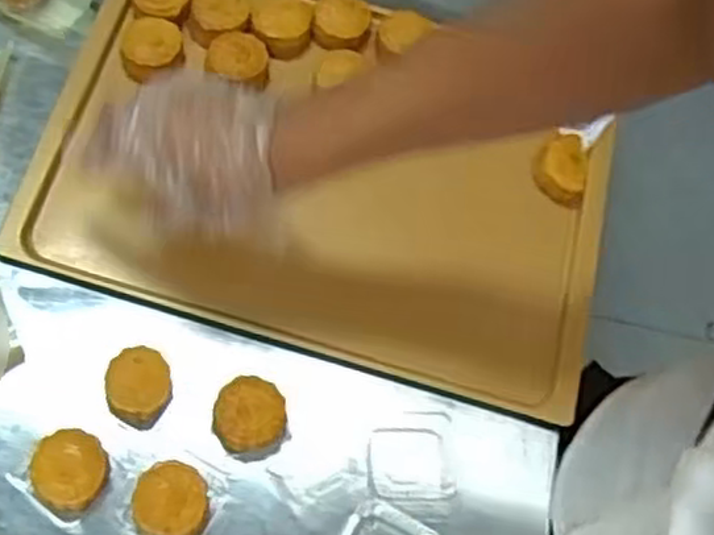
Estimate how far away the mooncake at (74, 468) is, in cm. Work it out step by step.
Edges: (68, 428), (68, 517)
True span: about 5.8 cm
Apparent span = 517 - 428 = 89 px
Focal length: about 890 px
Distance = focal length * true span / apparent span = 890 * 5.8 / 89 = 58.0 cm
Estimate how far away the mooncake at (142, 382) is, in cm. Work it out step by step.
Edges: (139, 345), (139, 429)
True span: about 5.7 cm
Apparent span = 429 - 345 = 84 px
Distance = focal length * true span / apparent span = 890 * 5.7 / 84 = 60.4 cm
